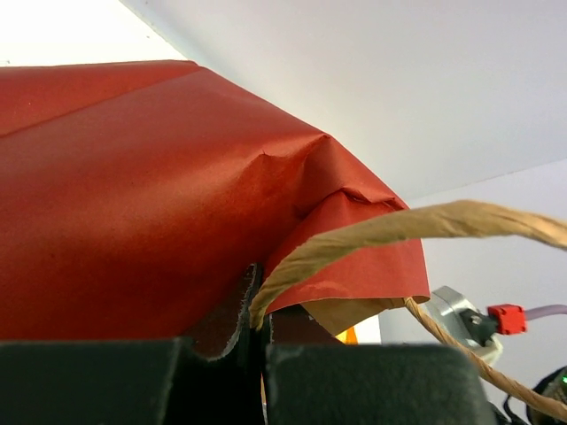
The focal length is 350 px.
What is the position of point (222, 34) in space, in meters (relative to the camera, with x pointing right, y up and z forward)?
(-0.087, 0.237, 0.448)

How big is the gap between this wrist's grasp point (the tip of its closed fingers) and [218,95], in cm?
9.4

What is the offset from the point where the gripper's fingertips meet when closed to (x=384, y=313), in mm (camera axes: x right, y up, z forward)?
(243, -219, 704)

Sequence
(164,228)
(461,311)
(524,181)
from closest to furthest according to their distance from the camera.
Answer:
(164,228), (461,311), (524,181)

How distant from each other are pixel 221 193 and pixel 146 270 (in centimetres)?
3.8

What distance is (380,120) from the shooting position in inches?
24.09

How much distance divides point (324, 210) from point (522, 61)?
0.535 meters

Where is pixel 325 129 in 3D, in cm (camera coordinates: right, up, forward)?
(6.7, 15.7, 63.4)

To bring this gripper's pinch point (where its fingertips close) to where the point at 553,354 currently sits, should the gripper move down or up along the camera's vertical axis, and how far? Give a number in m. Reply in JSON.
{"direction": "down", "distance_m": 0.248}

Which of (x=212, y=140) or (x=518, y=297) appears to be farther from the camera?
(x=518, y=297)

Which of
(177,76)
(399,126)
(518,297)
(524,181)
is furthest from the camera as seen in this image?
(524,181)

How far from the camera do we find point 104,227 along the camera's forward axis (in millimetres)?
115

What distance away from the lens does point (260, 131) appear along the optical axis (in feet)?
0.477

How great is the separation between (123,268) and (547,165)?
36.48 inches

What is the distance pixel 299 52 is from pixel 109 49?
0.241 meters

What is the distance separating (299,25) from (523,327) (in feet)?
1.327

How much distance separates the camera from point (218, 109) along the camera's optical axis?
0.528ft

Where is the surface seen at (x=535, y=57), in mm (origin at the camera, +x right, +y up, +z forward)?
(351, 224, 486)

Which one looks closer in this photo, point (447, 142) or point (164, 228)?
point (164, 228)

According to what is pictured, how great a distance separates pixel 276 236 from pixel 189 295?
4.1 centimetres

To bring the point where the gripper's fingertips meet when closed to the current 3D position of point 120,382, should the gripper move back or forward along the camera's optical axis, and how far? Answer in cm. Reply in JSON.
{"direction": "back", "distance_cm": 11.2}

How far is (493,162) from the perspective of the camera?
0.743 m

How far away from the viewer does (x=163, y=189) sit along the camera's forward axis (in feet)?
0.402

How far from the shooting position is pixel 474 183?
0.839 meters

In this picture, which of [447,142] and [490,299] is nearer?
[447,142]

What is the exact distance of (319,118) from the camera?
602 mm

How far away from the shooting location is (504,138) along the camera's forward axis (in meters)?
0.664
